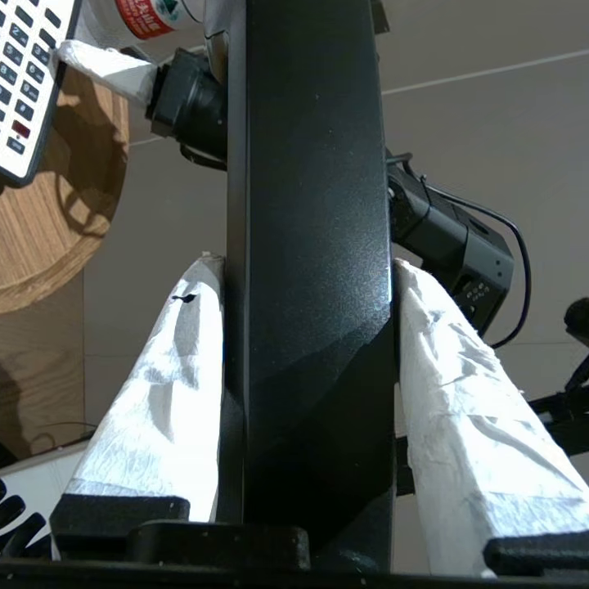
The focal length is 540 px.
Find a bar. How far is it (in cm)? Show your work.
Location: (306, 122)
Opposite edges: (224, 282), (390, 286)
Span in pixels = sqrt((390 - 224)^2 + (286 - 282)^2) = 166 px
Actual span: about 3.2 cm
Depth = focal length * actual span / span in pixels = 540 * 3.2 / 166 = 10.4 cm
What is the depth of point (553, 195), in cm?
94.9
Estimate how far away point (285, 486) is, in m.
0.09
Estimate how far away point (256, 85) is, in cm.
10.6
